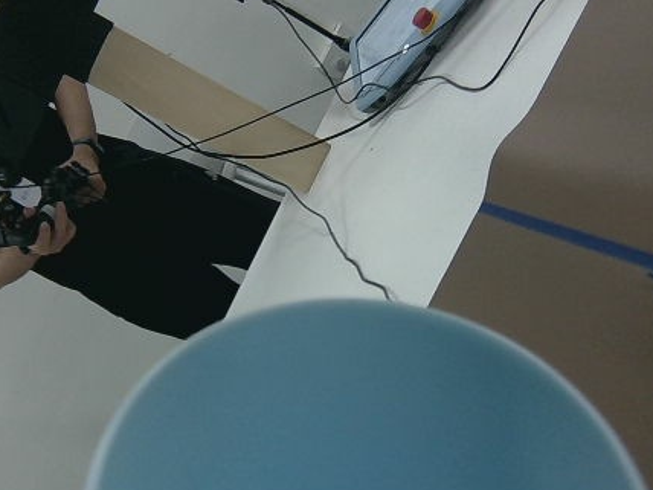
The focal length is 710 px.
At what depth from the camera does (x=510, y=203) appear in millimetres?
577

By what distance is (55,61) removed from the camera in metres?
1.014

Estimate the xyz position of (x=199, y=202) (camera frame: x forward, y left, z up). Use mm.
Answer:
(1613, 293, 98)

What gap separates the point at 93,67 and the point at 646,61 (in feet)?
2.599

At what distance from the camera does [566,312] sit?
48.3cm

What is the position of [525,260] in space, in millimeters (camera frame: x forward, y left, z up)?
(535, -147, -11)

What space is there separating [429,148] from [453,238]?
17.3cm

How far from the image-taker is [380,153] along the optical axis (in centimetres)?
102.7

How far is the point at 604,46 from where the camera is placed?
0.569 metres

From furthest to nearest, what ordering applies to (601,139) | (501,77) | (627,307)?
(501,77)
(601,139)
(627,307)

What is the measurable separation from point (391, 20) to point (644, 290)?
2.575 ft

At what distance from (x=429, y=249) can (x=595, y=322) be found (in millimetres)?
378

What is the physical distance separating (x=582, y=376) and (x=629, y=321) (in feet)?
0.145

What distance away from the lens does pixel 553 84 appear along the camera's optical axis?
0.598 m

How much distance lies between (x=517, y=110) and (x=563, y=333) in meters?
0.402

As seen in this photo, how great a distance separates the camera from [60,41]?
3.316 feet

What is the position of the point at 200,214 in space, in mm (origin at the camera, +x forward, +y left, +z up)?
(1613, 289, 70)

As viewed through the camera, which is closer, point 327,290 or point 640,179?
point 640,179

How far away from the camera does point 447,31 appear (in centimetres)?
100.8

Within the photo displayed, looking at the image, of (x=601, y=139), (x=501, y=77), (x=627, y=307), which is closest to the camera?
(x=627, y=307)

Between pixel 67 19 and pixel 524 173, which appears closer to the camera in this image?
pixel 524 173

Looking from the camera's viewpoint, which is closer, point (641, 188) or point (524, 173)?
point (641, 188)

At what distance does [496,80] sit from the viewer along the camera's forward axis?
87.6 cm
